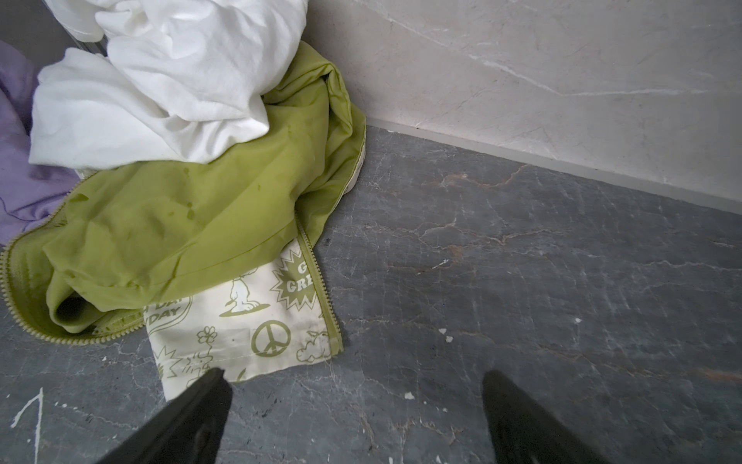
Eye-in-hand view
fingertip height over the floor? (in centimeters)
11.6 centimeters
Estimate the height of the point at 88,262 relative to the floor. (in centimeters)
7.9 centimeters
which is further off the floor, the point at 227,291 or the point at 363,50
the point at 363,50
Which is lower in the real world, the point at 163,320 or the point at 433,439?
the point at 433,439
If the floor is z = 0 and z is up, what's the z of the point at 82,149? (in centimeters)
9.5 centimeters
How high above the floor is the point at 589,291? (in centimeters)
0.0 centimeters
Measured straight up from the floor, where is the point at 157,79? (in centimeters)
12.7 centimeters
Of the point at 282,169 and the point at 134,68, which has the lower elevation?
the point at 282,169
